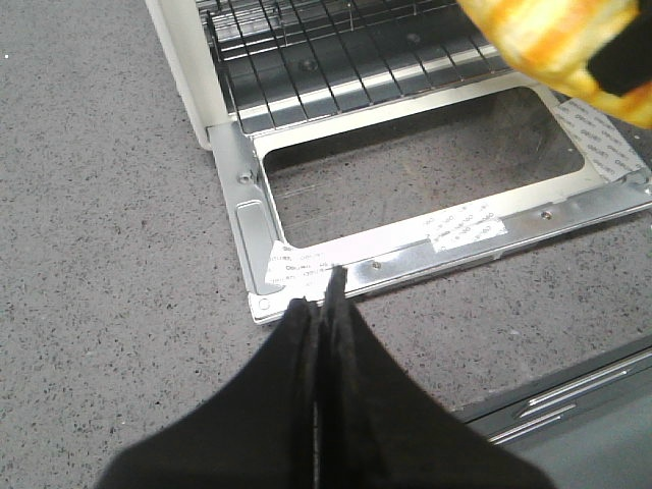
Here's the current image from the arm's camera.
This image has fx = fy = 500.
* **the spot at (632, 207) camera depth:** 330 millimeters
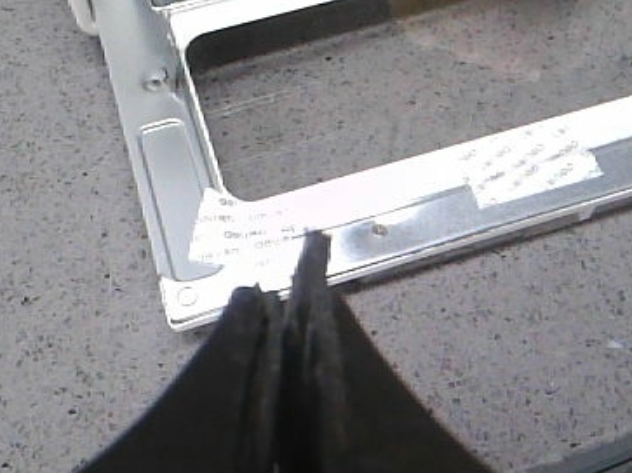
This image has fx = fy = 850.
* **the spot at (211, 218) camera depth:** 319 millimeters
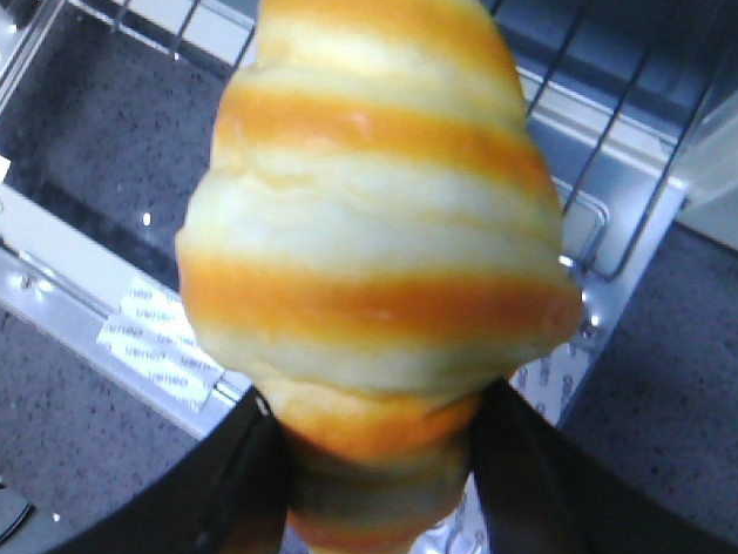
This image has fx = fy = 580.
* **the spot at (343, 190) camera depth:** 79 millimeters
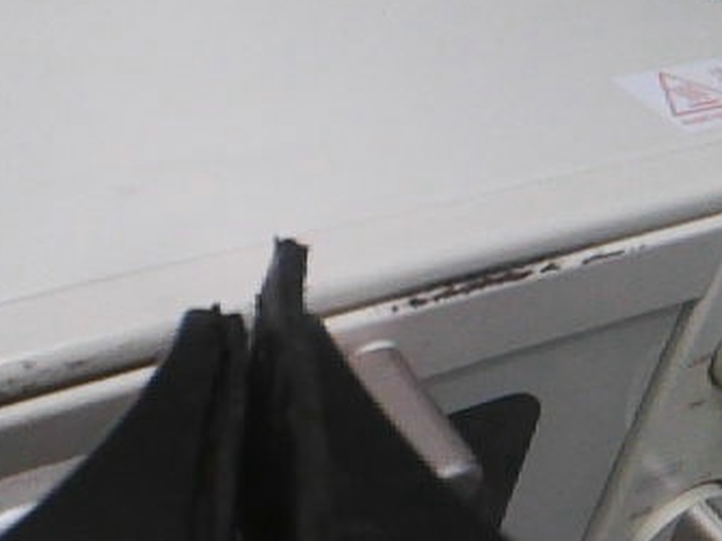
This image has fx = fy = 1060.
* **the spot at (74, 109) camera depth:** 200 millimeters
